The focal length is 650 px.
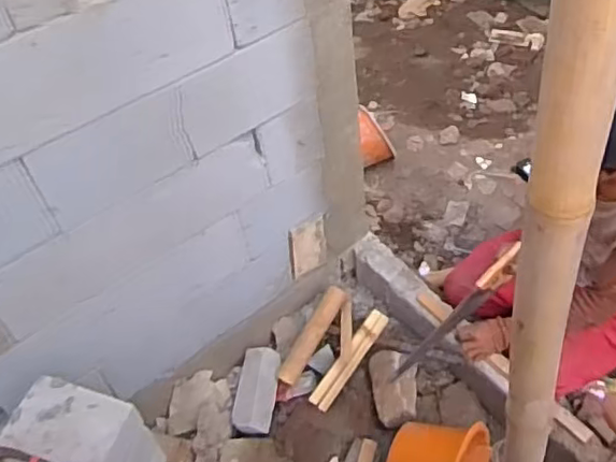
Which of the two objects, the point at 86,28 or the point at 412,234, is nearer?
the point at 86,28

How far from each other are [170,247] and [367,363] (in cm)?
64.7

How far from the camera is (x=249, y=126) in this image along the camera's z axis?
137.6 cm

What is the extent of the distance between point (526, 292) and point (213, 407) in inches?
47.92

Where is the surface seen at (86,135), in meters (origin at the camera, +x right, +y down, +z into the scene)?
(-0.379, -0.169, 1.137)

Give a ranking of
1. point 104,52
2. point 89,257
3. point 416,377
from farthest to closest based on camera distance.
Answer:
point 416,377
point 89,257
point 104,52

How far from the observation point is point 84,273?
133.2 centimetres

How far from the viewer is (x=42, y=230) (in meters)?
1.210

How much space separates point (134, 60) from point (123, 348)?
0.687 meters

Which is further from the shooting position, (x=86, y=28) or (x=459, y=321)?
(x=459, y=321)

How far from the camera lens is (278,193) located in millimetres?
1560

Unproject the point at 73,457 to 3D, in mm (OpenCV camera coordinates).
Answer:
(-379, 359, 1170)

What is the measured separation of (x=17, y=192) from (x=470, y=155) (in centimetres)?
179.0

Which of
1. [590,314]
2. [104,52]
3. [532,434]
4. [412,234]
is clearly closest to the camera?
[532,434]

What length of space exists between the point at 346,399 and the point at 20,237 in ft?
3.008

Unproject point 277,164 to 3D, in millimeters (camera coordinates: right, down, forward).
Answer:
(-67, -157, 1501)

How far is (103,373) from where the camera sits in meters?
1.508

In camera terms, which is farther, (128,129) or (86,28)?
(128,129)

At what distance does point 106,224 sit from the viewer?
1286mm

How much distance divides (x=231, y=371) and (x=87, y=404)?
645mm

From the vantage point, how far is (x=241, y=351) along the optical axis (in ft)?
6.041

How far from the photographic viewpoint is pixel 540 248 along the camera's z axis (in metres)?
0.641

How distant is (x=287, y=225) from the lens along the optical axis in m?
1.649
